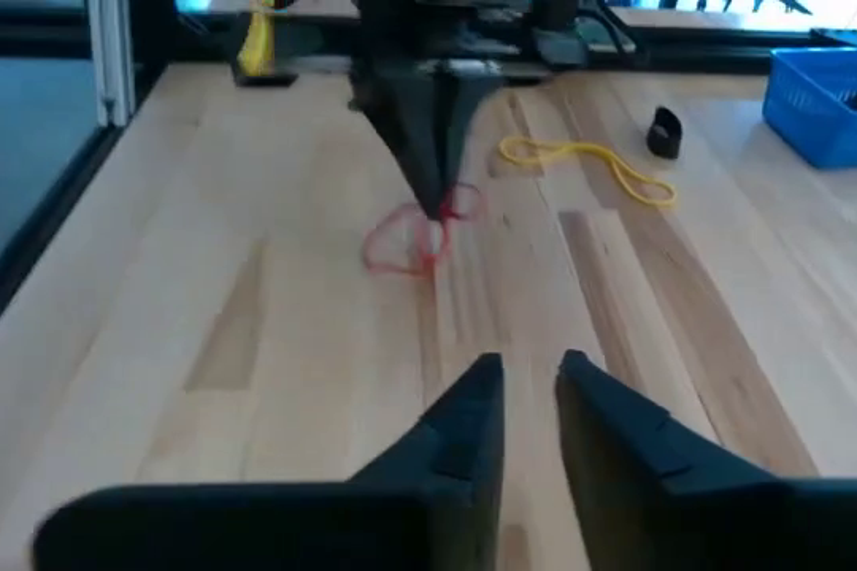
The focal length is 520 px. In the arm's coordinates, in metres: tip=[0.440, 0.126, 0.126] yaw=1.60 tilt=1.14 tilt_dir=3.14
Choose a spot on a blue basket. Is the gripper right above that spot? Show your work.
Blue basket: at (843, 137)
Spot straight below the gripper: (495, 567)
Offset right in the picture: about 0.274 m
Offset up in the picture: about 0.298 m
Picture right, in the arm's axes = (cos(yaw), sin(yaw)) = (cos(1.60), sin(1.60)) = (-0.029, 1.000)
Picture up, in the arm's axes = (-sin(yaw), cos(yaw)) = (-1.000, -0.029)
Move = offset right * picture right + offset up * picture up = 0.274 * (-0.029, 1.000) + 0.298 * (-1.000, -0.029) = (-0.306, 0.265) m
Target = tip + move = (0.440, 0.126) + (-0.306, 0.265) = (0.134, 0.391) m
Length of the move = sqrt((-0.306)^2 + 0.265^2) = 0.405 m
Lined up (within 0.02 m)? 0.405 >= 0.02, so no
